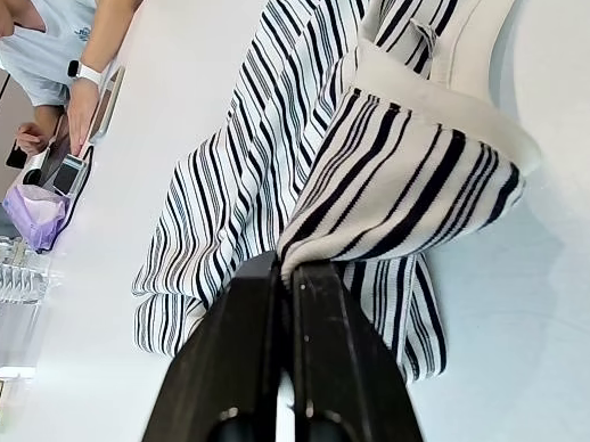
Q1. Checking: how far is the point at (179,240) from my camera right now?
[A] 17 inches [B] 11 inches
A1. [B] 11 inches

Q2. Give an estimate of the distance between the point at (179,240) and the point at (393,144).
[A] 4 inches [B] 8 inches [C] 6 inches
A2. [B] 8 inches

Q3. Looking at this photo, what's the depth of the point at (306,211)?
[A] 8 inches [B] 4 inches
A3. [B] 4 inches

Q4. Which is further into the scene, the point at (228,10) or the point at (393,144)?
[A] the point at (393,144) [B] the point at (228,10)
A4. [B] the point at (228,10)

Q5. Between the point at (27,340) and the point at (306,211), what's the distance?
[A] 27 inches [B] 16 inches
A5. [A] 27 inches

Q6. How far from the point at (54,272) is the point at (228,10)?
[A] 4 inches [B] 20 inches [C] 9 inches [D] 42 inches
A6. [B] 20 inches

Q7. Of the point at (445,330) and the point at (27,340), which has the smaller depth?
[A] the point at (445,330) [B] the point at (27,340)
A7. [A] the point at (445,330)

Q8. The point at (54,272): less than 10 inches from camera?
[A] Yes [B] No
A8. [B] No

